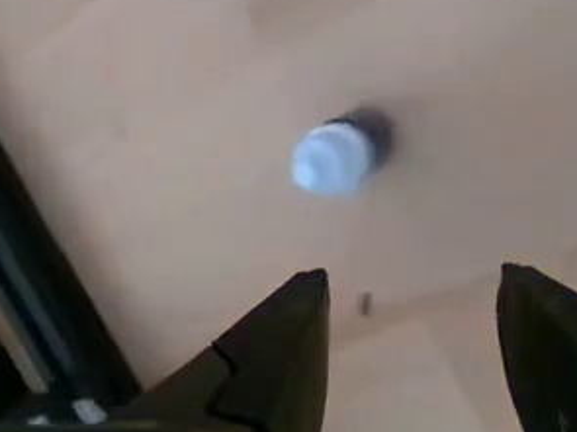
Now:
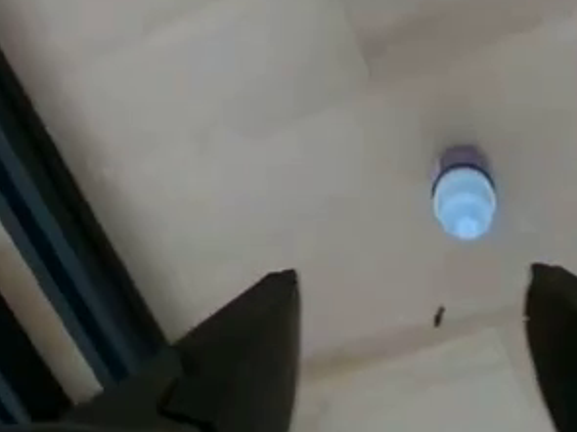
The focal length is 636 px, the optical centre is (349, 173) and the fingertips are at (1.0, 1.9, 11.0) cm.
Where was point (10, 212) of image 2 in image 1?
out of view
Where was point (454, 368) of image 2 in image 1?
[393, 364]
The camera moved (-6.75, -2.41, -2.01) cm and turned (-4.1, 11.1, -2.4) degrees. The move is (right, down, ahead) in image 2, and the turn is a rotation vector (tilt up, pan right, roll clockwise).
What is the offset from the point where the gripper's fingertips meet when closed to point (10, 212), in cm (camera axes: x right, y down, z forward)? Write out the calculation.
Match in image 1: out of view, so can't triangulate
Estimated depth ≈ 21.1 cm
Right of the camera ≈ -11.4 cm
Down from the camera ≈ 1.3 cm
From the fingertips = (right, down, depth) − fingertips = (-11.4, 1.3, 21.1) − (1.0, 1.9, 11.0) = (-12.4, -0.6, 10.1) cm
Between the fingers? no
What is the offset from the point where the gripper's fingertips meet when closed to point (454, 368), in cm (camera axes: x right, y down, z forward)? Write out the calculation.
Match in image 1: (393, 364)
Lens distortion: small
With the camera's turn undone = (393, 364) rotated by (4.1, -11.1, 2.4) degrees = (263, 315)
Shift in x = 263 − 454 = -191 px
Pixels from centre = 263 − 349 = -86 px
Depth = (focal length × move right − pixels from centre × move ahead) / shift = (636 × (-6.75) − (-86) × (-2.01)) / (-191) = (-4293 − 172.86) / (-191) = -4465.86 / (-191) = 23.4 cm
Right of the camera = (x − centre x) × depth / focal length = (454 − 349) × 23.4 / 636 = 3.9 cm
Down from the camera = (y − centre y) × depth / focal length = (368 − 173) × 23.4 / 636 = 7.2 cm
From the fingertips = (right, down, depth) − fingertips = (3.9, 7.2, 23.4) − (1.0, 1.9, 11.0) = (2.9, 5.3, 12.4) cm
Between the fingers? no
